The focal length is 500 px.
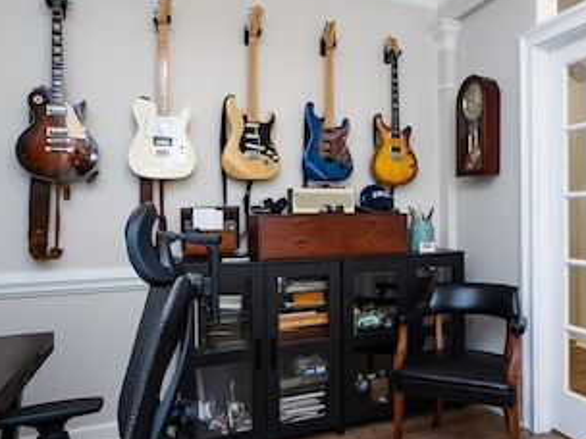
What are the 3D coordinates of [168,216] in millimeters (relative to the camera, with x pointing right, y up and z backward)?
(-593, 18, -2706)

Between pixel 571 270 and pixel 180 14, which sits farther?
pixel 180 14

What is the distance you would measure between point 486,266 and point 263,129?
4.74 ft

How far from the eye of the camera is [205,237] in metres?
1.37

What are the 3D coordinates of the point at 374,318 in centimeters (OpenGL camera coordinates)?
(45, -53, -262)

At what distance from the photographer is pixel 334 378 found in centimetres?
253

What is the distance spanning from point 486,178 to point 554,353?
1.00 meters

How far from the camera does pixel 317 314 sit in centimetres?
256

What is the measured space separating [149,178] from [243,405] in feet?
3.93

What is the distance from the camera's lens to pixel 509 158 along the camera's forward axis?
246 cm

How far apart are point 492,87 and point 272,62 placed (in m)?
1.22

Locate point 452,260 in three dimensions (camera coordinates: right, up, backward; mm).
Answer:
(904, -232, -2680)

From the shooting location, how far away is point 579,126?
83.9 inches

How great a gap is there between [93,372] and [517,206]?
2241mm

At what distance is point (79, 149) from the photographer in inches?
98.0

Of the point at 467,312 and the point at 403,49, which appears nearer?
the point at 467,312

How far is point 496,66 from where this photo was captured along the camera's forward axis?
8.48 feet

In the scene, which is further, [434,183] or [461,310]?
[434,183]

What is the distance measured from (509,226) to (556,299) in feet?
1.46

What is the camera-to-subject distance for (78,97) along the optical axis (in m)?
2.61

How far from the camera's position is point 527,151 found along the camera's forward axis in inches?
91.7
